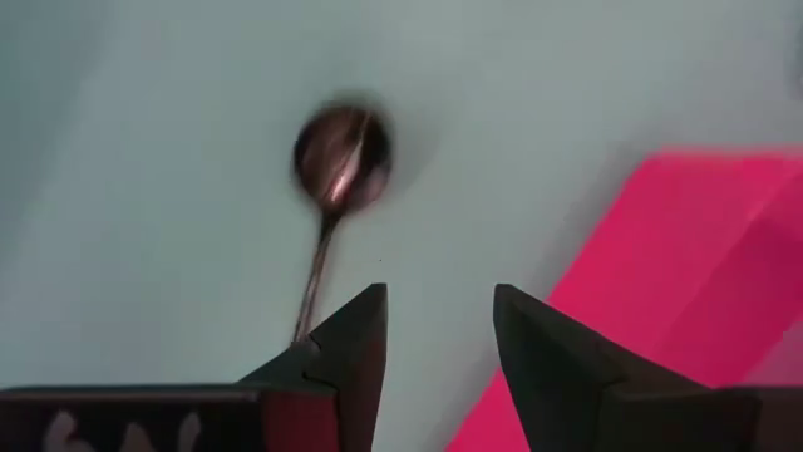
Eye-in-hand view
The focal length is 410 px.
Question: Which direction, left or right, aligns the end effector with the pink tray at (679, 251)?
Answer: Right

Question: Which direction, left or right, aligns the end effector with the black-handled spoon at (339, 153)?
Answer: Left

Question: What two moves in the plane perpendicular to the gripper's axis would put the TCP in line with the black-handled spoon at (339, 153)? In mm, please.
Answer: 35 mm left, 30 mm up

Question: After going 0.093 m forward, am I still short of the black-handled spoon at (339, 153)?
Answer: Nope

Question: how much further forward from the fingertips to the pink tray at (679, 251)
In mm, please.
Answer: Around 49 mm

